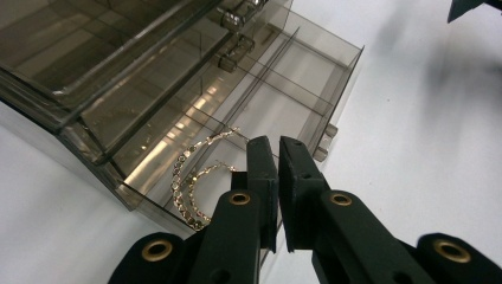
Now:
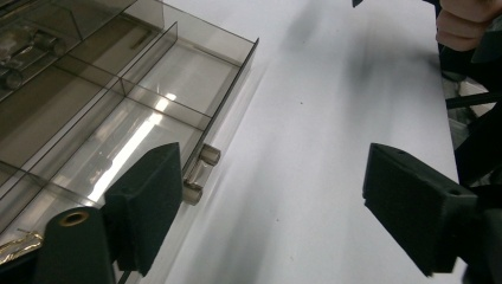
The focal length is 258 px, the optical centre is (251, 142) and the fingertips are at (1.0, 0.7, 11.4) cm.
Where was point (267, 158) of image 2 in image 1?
[363, 139]
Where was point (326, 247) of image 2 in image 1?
[405, 207]
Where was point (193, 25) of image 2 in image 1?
[308, 29]
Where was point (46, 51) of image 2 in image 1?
[246, 49]
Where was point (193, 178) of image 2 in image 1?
[320, 143]
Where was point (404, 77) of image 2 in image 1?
[478, 86]
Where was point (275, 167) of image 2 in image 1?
[369, 146]
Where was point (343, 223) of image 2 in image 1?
[419, 193]
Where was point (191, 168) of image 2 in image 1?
[318, 137]
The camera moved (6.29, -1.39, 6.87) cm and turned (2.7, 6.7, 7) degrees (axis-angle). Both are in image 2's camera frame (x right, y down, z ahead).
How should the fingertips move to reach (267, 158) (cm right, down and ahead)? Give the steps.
Same point in image 1: (363, 139)
Lens distortion: small
Corrected for the turn = (363, 139) rotated by (-2.7, -6.7, -7) degrees = (328, 140)
Disparity in x = 328 - 267 = 61 px
Pixels from centre = 328 - 251 = 77 px
Depth = (focal length × move right - pixels from centre × move ahead) / disparity = (258 × 6.29 - 77 × 6.87) / 61 = (1622.82 - 528.99) / 61 = 1093.83 / 61 = 17.9 cm
Right of the camera = (x - centre x) × depth / focal length = (267 - 251) × 17.9 / 258 = 1.1 cm
Down from the camera = (y - centre y) × depth / focal length = (158 - 142) × 17.9 / 258 = 1.1 cm
Offset = (right, down, depth) - fingertips = (1.1, 1.1, 17.9) - (1.0, 0.7, 11.4) = (0.1, 0.4, 6.5) cm
Would the fingertips close on that exact spot? no
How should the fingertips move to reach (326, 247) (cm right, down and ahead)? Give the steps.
Same point in image 1: (405, 207)
Lens distortion: small
Corrected for the turn = (405, 207) rotated by (-2.7, -6.7, -7) degrees = (375, 199)
Disparity in x = 375 - 326 = 49 px
Pixels from centre = 375 - 251 = 124 px
Depth = (focal length × move right - pixels from centre × move ahead) / disparity = (258 × 6.29 - 124 × 6.87) / 49 = (1622.82 - 851.88) / 49 = 770.94 / 49 = 15.7 cm
Right of the camera = (x - centre x) × depth / focal length = (326 - 251) × 15.7 / 258 = 4.6 cm
Down from the camera = (y - centre y) × depth / focal length = (247 - 142) × 15.7 / 258 = 6.4 cm
Offset = (right, down, depth) - fingertips = (4.6, 6.4, 15.7) - (1.0, 0.7, 11.4) = (3.6, 5.7, 4.3) cm
Would the fingertips close on that exact spot? no
